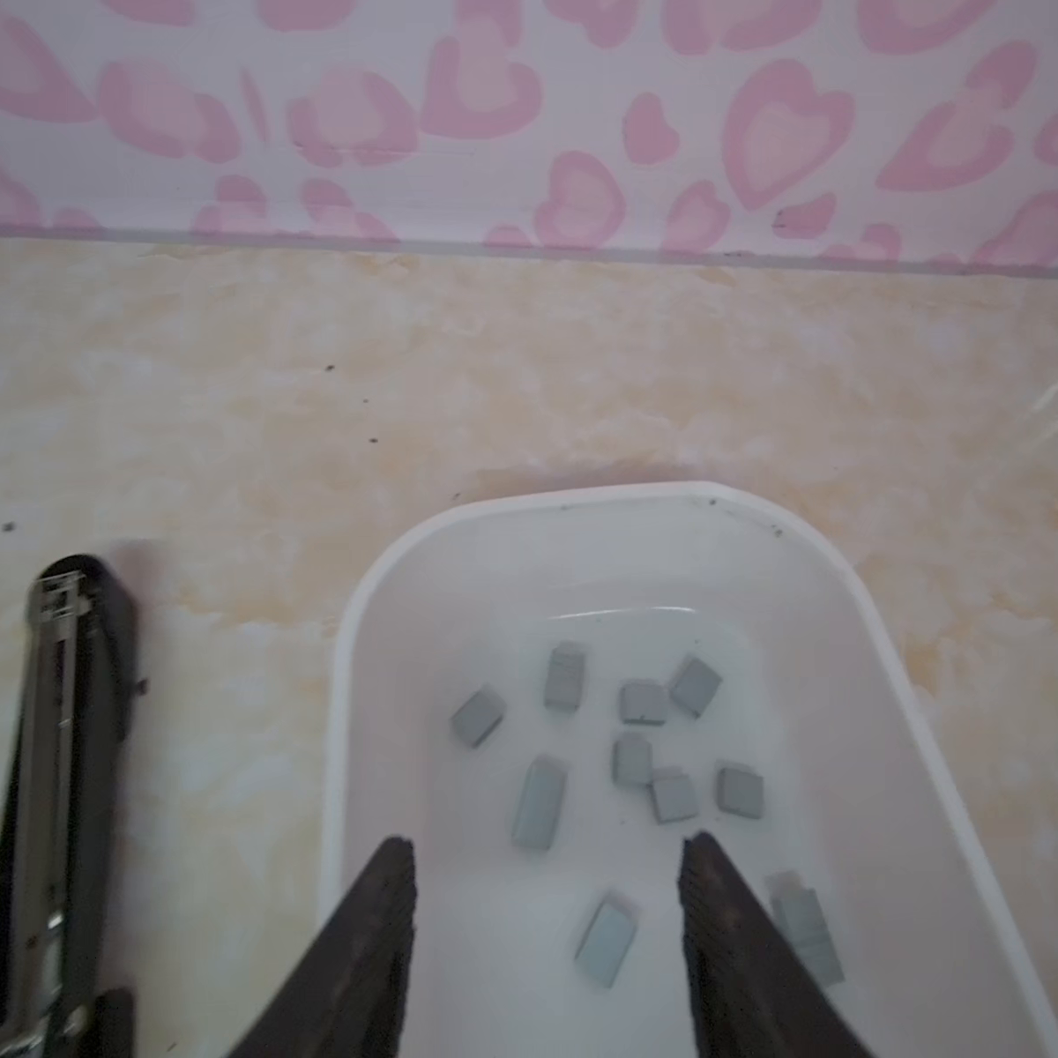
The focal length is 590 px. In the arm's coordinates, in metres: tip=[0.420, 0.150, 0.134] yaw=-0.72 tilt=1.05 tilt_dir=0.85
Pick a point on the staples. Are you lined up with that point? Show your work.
Staples: pixel (631, 761)
Where the gripper would land if lowered straight down: (535, 910)
Offset right in the picture ≈ 0.034 m
Offset up in the picture ≈ 0.043 m
Picture right, in the arm's axes = (cos(yaw), sin(yaw)) = (cos(-0.72), sin(-0.72)) = (0.752, -0.659)
Picture up, in the arm's axes = (-sin(yaw), cos(yaw)) = (0.659, 0.752)
Move = offset right × picture right + offset up × picture up = 0.034 × (0.752, -0.659) + 0.043 × (0.659, 0.752) = (0.054, 0.010) m
New position = tip + move = (0.420, 0.150) + (0.054, 0.010) = (0.474, 0.160) m
Length of the move = √(0.054² + 0.010²) = 0.055 m
Lined up (within 0.02 m)? 0.055 ≥ 0.02, so no
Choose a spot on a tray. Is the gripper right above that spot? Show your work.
Tray: pixel (361, 642)
Where the gripper would land if lowered straight down: (535, 910)
Offset right in the picture ≈ -0.051 m
Offset up in the picture ≈ 0.061 m
Picture right, in the arm's axes = (cos(yaw), sin(yaw)) = (cos(-0.72), sin(-0.72)) = (0.752, -0.659)
Picture up, in the arm's axes = (-sin(yaw), cos(yaw)) = (0.659, 0.752)
Move = offset right × picture right + offset up × picture up = -0.051 × (0.752, -0.659) + 0.061 × (0.659, 0.752) = (0.002, 0.079) m
New position = tip + move = (0.420, 0.150) + (0.002, 0.079) = (0.422, 0.229) m
Length of the move = √(0.002² + 0.079²) = 0.079 m
Lined up (within 0.02 m)? 0.079 ≥ 0.02, so no
